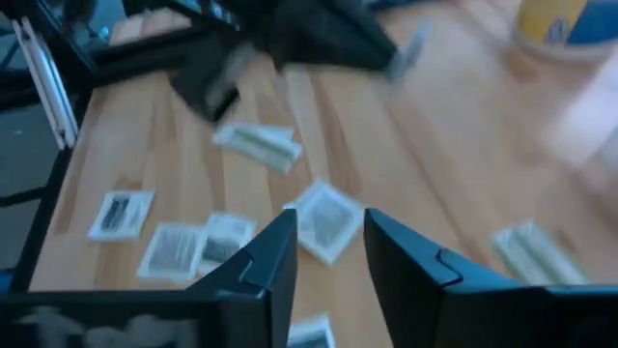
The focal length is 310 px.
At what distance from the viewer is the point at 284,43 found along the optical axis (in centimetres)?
18.3

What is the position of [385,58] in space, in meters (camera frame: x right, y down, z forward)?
(0.047, -0.067, 0.186)

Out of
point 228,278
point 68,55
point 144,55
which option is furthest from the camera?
point 144,55

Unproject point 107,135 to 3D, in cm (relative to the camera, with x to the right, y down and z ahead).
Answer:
(-24.6, -4.5, 38.4)

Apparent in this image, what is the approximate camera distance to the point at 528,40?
0.347m

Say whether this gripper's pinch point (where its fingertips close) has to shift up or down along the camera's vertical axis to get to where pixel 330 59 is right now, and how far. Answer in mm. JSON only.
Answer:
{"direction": "up", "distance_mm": 89}

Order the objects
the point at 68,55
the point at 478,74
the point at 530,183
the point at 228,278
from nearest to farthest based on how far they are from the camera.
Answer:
the point at 228,278
the point at 530,183
the point at 478,74
the point at 68,55

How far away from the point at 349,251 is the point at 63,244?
0.274 metres

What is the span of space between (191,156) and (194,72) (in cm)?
20.0

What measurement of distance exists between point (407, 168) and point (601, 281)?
6.13 inches

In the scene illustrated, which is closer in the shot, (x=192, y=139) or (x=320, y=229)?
(x=320, y=229)

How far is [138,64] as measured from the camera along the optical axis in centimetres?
44.4

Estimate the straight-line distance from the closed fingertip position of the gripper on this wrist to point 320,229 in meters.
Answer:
0.160

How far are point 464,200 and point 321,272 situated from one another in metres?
0.136

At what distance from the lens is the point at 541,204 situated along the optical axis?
0.828 ft

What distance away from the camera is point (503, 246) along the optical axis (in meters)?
0.238

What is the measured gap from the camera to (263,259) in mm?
69

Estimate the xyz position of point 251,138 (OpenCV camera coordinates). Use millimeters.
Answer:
(-60, -36, 344)

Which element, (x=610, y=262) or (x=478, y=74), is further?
(x=478, y=74)

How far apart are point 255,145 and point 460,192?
0.205 metres

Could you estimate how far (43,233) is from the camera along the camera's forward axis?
312 millimetres

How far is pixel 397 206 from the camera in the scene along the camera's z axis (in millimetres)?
271

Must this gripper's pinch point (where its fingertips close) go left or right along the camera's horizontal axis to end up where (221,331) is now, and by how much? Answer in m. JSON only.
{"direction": "left", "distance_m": 0.020}

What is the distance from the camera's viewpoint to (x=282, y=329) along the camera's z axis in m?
0.077

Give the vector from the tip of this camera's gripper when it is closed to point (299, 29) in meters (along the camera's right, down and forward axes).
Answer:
(-0.015, -0.099, 0.067)

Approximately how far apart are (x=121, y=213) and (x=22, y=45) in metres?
0.251

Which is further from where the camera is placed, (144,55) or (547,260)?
(144,55)
